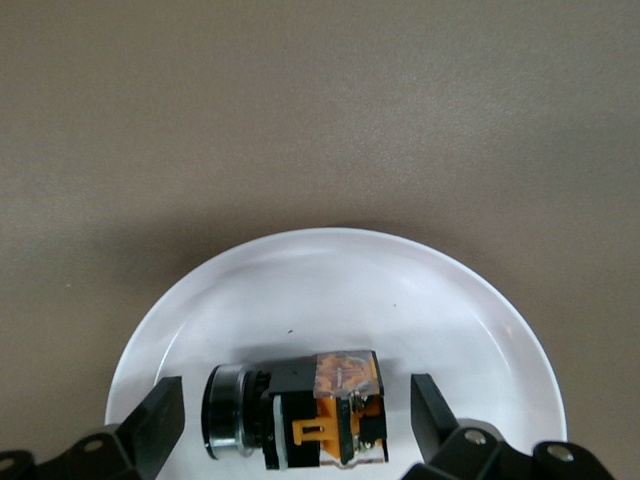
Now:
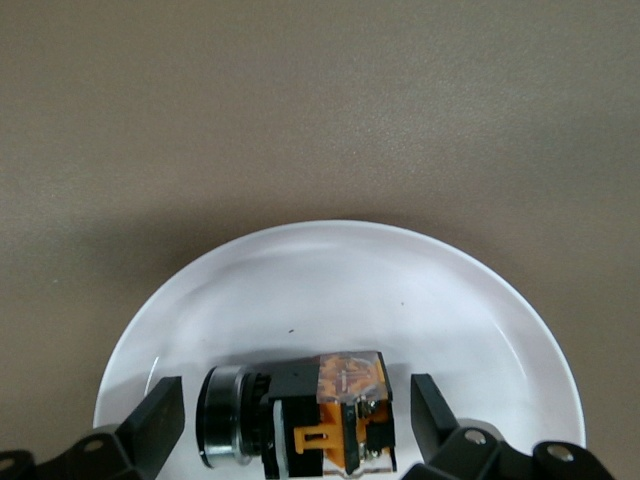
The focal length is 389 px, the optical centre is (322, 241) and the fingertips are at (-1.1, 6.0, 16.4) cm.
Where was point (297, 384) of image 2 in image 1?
[295, 381]
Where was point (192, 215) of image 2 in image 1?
[197, 223]
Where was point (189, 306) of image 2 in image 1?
[194, 309]
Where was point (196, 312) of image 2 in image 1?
[201, 314]
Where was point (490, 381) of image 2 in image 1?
[478, 378]
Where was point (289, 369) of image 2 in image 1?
[288, 367]
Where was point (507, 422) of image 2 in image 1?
[495, 417]
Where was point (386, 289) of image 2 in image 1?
[379, 292]
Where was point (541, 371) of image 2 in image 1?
[526, 369]
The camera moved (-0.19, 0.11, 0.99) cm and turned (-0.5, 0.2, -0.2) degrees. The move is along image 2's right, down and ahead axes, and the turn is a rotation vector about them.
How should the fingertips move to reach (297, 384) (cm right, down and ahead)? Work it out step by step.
Match in image 1: (295, 381)
Lens distortion: small
Corrected for the turn = (295, 381) rotated by (0.5, -0.2, 0.2) degrees = (293, 377)
Disparity in y = 377 - 384 = -7 px, too small to triangulate
Estimated depth ~ 13.4 cm
Right of the camera = (x - centre x) * depth / focal length = (297 - 322) * 13.4 / 389 = -0.9 cm
Down from the camera = (y - centre y) * depth / focal length = (384 - 241) * 13.4 / 389 = 4.9 cm
Offset = (right, down, depth) - fingertips = (-0.9, 4.9, 13.4) - (-1.1, 6.0, 16.4) = (0.2, -1.1, -3.0) cm
If I closed now, would that point be between the fingertips? maybe
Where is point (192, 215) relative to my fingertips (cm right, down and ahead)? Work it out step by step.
Match in image 1: (197, 223)
Lens distortion: small
Corrected for the turn = (197, 223) rotated by (0.5, -0.2, 0.2) degrees = (196, 219)
Disparity in x = 196 - 192 = 4 px, too small to triangulate
Estimated depth ~ 15.4 cm
Right of the camera = (x - centre x) * depth / focal length = (192 - 322) * 15.4 / 389 = -5.1 cm
Down from the camera = (y - centre y) * depth / focal length = (215 - 241) * 15.4 / 389 = -1.0 cm
Offset = (right, down, depth) - fingertips = (-5.1, -1.0, 15.4) - (-1.1, 6.0, 16.4) = (-4.0, -7.0, -1.0) cm
If I closed now, would that point be between the fingertips? no
